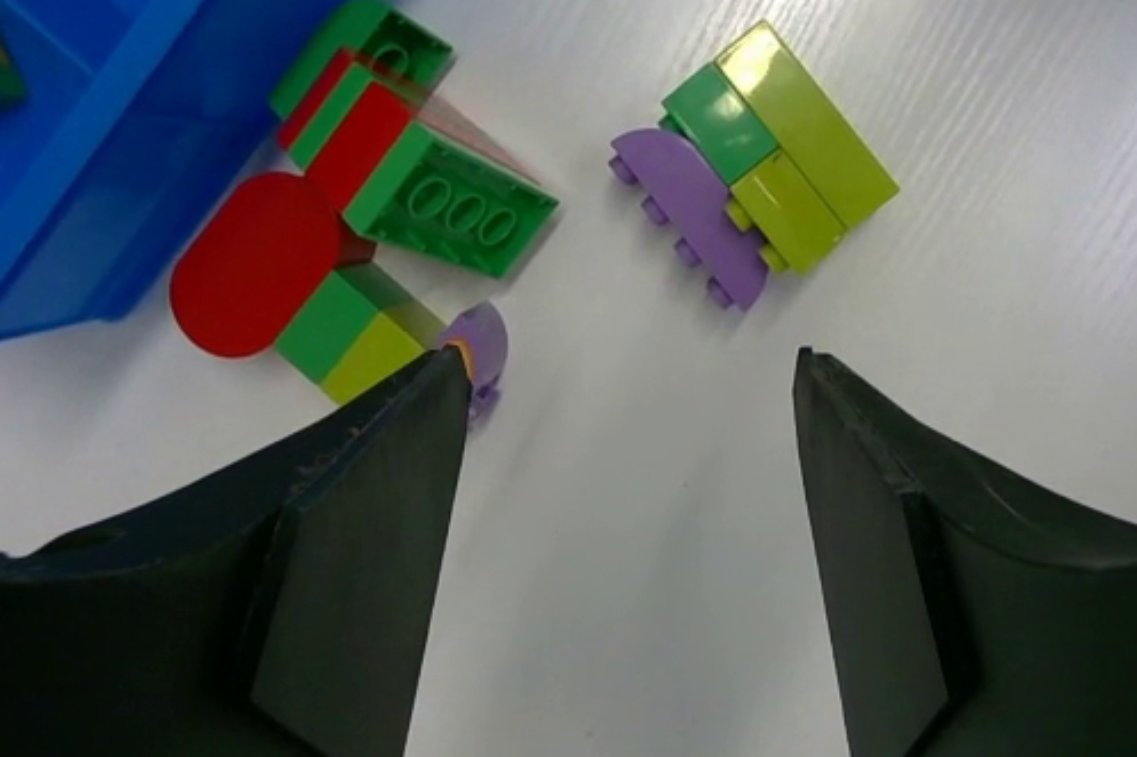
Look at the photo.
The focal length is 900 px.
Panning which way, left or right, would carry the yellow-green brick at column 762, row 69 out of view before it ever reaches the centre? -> left
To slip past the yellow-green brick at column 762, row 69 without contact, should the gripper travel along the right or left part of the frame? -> left
